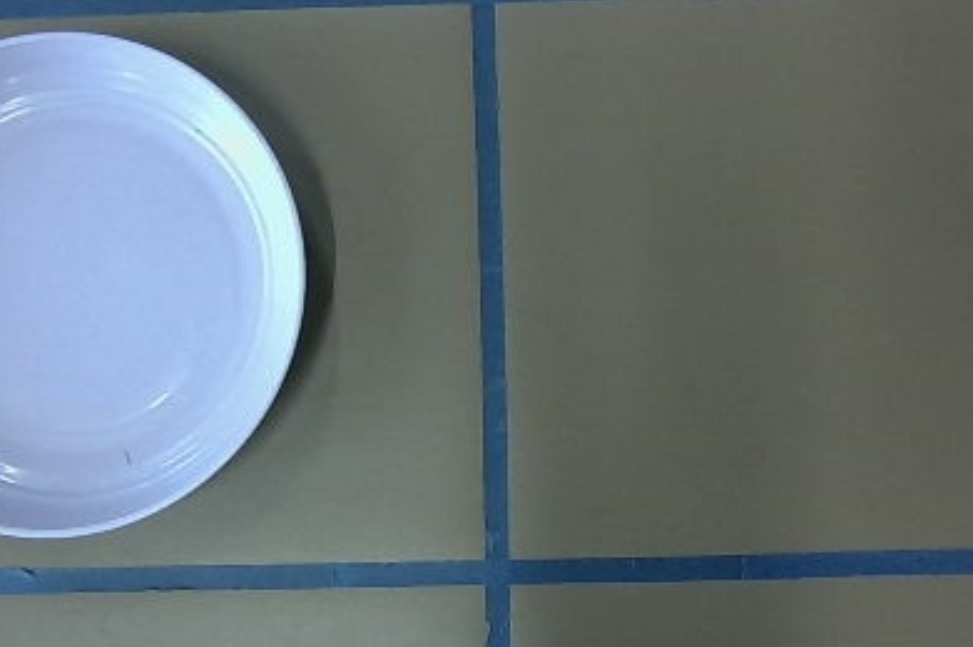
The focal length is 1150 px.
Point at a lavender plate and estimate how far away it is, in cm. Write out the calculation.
Location: (55, 279)
Endpoints: (53, 33), (53, 538)
Size in pixels = 538 - 33 = 505 px
True size ≈ 19.8 cm
Depth = focal length * true size / size in pixels = 1150 * 19.8 / 505 = 45.1 cm
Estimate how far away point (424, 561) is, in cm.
45.8
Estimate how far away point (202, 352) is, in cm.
46.5
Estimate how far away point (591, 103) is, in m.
0.472
